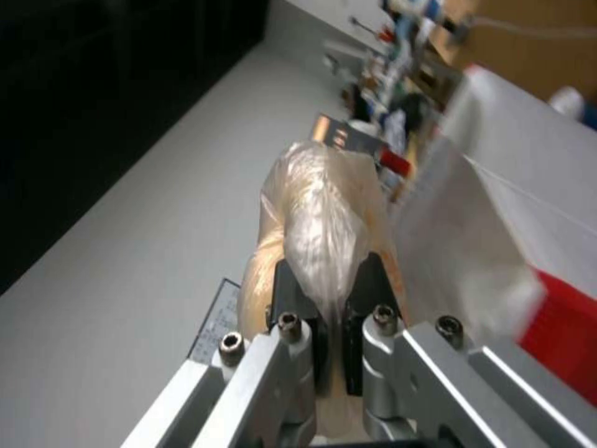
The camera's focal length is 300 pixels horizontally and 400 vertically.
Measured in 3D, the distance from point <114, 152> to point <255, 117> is 192.7 centimeters.
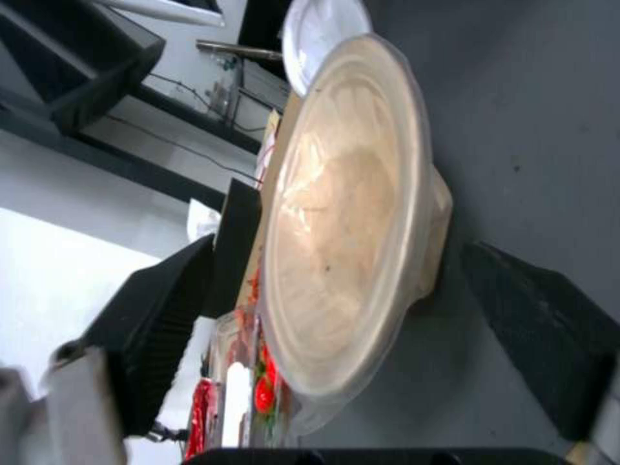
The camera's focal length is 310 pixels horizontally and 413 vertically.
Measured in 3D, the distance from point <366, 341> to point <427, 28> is 24.8 centimeters.
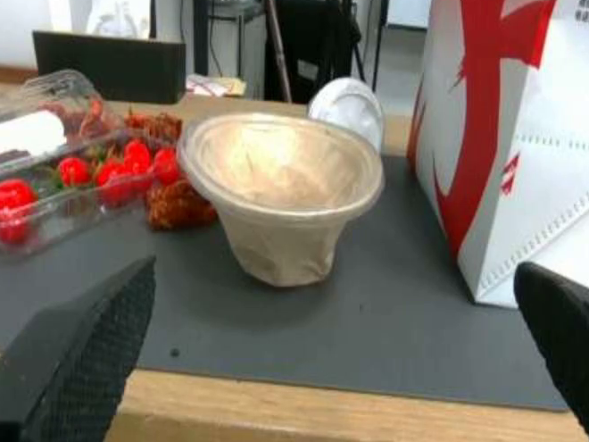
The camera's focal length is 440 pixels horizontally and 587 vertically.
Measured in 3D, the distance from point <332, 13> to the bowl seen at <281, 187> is 180.1 centimeters.
